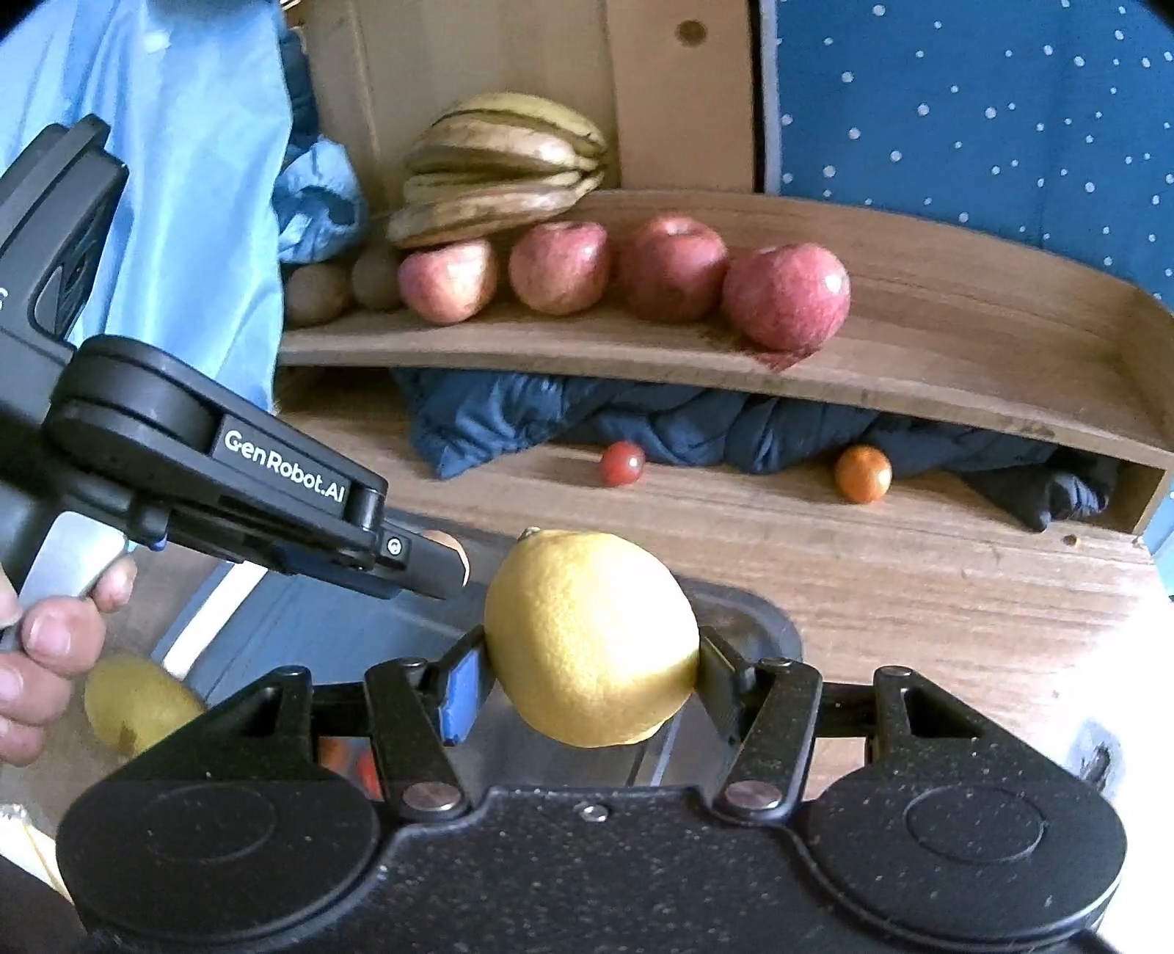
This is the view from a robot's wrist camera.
<question>Before the grasp: does the large yellow citrus at <588, 624> fit within a 9 centimetres grip aperture? Return a boolean.</question>
<answer>true</answer>
<question>Of the large yellow citrus at <588, 624> and the red cherry tomato at <621, 465>, which is a longer way from the camera?</question>
<answer>I think the red cherry tomato.</answer>
<question>How far away from the viewer does the small orange fruit at <862, 468> sit, in cm? No need to be exact.</question>
<answer>It's roughly 27 centimetres from the lens.</answer>
